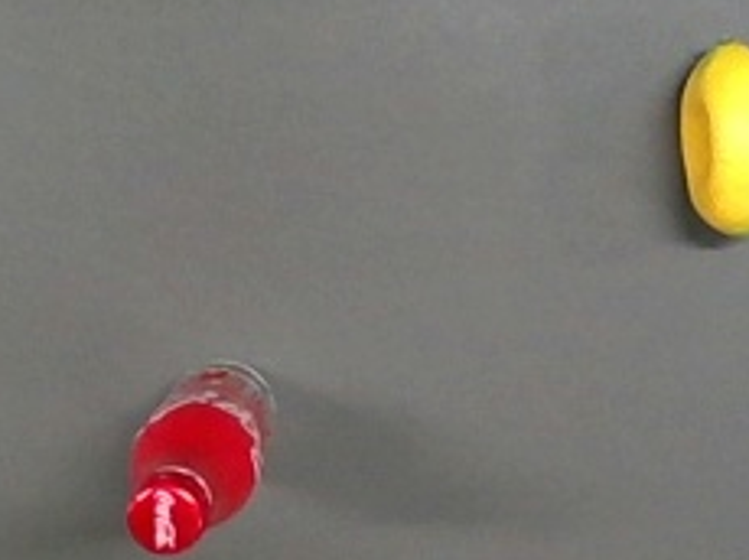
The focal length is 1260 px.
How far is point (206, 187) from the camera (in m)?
0.603
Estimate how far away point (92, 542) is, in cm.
63.5
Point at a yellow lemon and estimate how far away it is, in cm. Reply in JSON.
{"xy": [737, 138], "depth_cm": 54.9}
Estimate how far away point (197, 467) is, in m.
0.469
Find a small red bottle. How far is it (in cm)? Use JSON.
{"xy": [197, 463], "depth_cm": 47.2}
